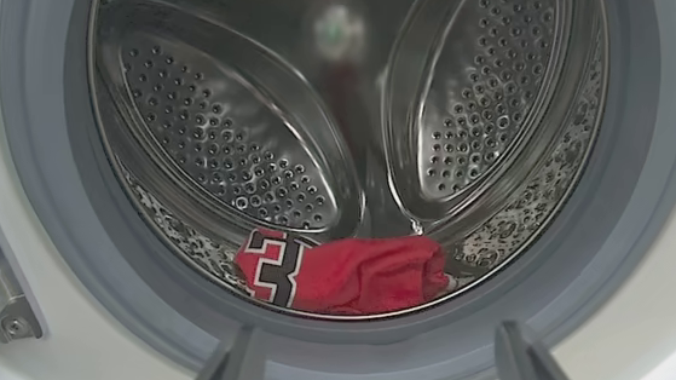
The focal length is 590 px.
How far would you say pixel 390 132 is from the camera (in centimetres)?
60.6

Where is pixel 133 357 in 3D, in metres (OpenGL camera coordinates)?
(-0.112, -0.092, -0.321)

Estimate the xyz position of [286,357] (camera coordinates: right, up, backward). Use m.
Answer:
(-0.030, -0.099, -0.340)

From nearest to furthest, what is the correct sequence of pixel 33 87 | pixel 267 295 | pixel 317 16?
pixel 33 87 < pixel 267 295 < pixel 317 16

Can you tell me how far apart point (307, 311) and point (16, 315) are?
0.166m

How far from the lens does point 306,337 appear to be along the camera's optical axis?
14.32 inches

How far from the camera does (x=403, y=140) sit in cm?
60.7

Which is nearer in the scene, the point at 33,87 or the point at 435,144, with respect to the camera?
the point at 33,87

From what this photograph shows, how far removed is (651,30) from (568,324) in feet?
0.511

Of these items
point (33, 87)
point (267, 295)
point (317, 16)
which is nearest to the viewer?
point (33, 87)

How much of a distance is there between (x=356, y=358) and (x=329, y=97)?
0.305 metres

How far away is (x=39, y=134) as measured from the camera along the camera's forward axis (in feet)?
0.900

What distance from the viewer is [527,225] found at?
39.1 centimetres

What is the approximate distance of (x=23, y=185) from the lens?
0.283 m

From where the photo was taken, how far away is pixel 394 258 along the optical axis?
0.399 meters

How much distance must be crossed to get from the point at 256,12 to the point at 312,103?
0.094 metres

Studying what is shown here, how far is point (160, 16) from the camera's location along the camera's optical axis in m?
0.569

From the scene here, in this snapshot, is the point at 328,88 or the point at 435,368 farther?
the point at 328,88

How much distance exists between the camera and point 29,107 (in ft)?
0.884

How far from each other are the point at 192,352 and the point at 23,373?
9.3 centimetres

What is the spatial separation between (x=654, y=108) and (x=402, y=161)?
346 millimetres

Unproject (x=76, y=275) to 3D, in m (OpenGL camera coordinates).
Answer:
(-0.132, -0.043, -0.301)
